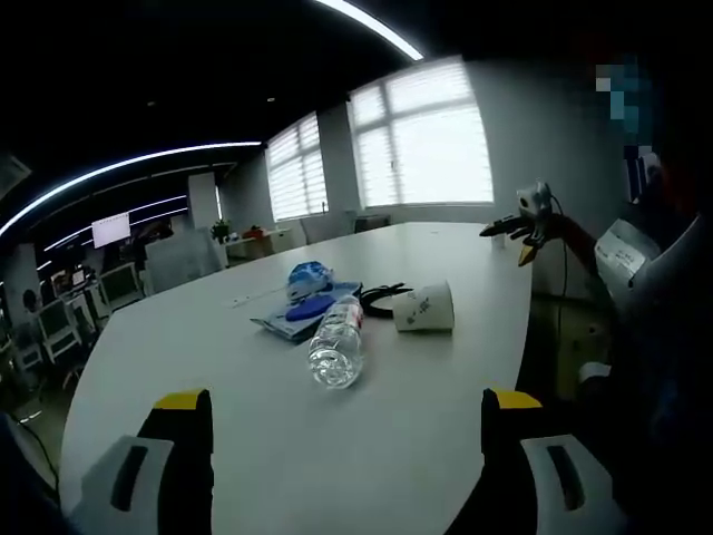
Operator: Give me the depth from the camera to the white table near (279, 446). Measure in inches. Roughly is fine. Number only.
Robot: 7
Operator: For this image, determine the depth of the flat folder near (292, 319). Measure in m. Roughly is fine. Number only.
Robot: 0.40
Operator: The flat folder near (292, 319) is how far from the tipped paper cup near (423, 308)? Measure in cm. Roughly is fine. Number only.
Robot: 22
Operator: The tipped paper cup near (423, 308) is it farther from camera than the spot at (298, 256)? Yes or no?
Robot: No
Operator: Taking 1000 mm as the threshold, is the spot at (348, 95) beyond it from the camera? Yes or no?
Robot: Yes
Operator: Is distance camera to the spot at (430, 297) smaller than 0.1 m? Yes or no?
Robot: No
